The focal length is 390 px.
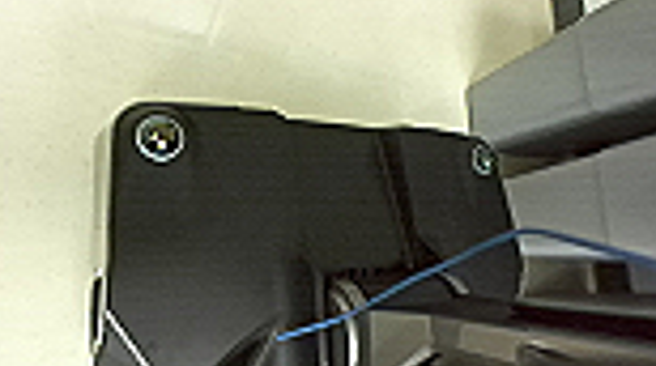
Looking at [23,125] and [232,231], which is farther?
[23,125]

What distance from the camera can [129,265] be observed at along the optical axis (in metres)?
0.426

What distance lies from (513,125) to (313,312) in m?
0.804

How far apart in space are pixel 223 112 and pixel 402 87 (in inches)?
26.28

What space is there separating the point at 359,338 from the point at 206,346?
0.560 ft

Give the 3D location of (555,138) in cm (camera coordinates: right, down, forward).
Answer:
(56.8, -11.2, 95.9)

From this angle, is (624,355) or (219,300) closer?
(624,355)

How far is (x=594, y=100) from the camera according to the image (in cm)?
84.1

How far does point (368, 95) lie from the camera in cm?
100.3

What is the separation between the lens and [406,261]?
1.961 feet

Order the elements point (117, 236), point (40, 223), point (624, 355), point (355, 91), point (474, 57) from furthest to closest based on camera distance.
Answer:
point (474, 57) > point (355, 91) > point (40, 223) > point (117, 236) > point (624, 355)

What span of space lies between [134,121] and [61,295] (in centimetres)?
36.6

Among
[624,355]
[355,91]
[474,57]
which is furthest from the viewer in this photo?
[474,57]

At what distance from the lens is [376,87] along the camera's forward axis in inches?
40.17

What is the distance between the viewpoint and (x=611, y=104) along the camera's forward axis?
0.819 m

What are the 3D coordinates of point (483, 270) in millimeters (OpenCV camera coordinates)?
(261, 147, 644)

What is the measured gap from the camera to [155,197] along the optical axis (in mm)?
453

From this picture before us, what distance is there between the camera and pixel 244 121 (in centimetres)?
52.0

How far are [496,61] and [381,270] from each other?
0.986 metres

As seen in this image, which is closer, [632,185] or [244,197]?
[244,197]

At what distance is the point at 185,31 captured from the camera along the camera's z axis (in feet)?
2.658

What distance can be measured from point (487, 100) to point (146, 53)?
0.875m

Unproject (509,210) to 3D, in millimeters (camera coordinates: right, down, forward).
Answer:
(339, 52, 720)
